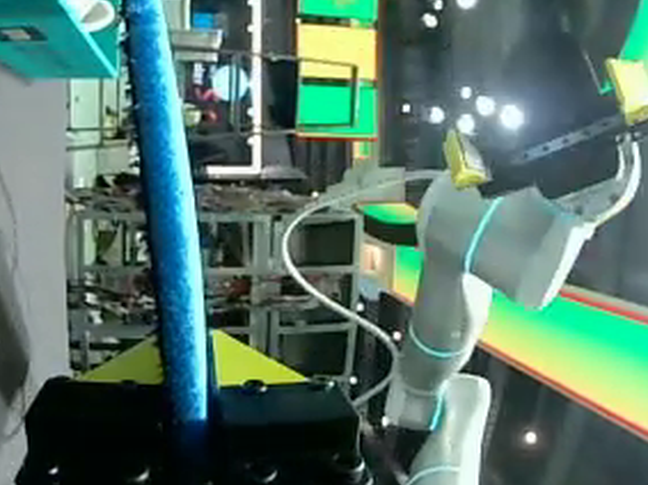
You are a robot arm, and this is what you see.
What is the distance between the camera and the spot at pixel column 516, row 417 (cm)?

About 481.7cm

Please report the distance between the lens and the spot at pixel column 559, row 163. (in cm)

About 28.9cm

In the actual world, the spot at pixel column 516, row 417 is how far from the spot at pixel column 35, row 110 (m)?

About 5.386m

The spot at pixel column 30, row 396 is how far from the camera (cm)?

About 63.7cm

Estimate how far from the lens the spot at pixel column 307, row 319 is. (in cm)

About 261.5cm

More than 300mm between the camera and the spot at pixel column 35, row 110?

Yes

